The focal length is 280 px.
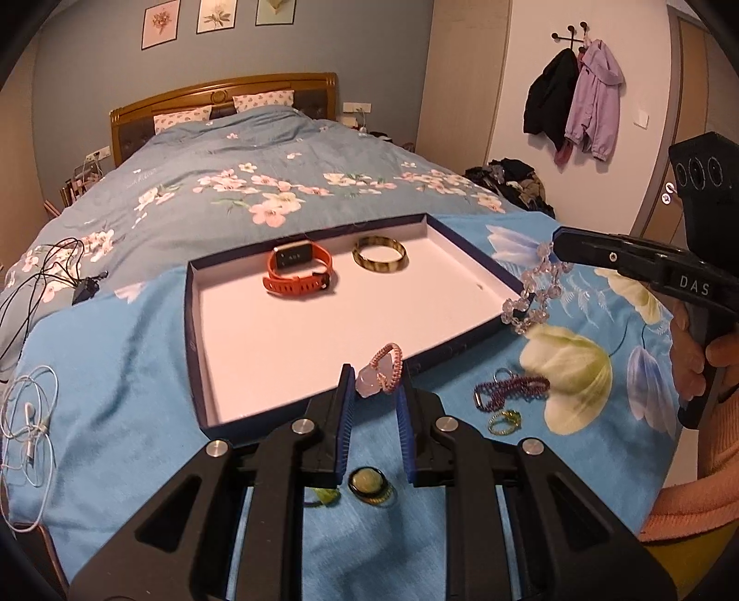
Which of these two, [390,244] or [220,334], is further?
[390,244]

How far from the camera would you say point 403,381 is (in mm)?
105

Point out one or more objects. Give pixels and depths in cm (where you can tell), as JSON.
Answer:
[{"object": "small pink bracelet", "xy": [384, 370]}, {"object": "big bed", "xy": [259, 185]}, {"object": "flat dark blue box", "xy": [277, 339], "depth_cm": 22.0}, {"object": "orange watch", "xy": [298, 273]}, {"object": "purple bead bracelet", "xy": [511, 389]}, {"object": "gold-brown bangle", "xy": [380, 253]}]

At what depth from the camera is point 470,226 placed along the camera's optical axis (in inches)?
16.32

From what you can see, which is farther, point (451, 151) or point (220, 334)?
point (451, 151)

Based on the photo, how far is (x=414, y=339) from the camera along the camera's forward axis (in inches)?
9.26

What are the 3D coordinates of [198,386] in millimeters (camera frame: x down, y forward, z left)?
(57, 152, 112)

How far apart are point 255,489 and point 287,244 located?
257mm

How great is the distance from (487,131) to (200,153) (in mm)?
1851

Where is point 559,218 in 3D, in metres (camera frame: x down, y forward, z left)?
(-0.488, 1.433, -1.147)

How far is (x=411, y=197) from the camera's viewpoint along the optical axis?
71.1 centimetres

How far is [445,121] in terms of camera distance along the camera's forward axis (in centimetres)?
204.1

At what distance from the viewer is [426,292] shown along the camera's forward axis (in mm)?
284

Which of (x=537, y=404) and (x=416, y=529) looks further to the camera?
(x=537, y=404)

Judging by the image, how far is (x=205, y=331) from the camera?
0.708ft

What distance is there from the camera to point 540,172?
57.30 inches

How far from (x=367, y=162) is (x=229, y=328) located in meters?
0.948

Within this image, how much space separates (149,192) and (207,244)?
1.545ft
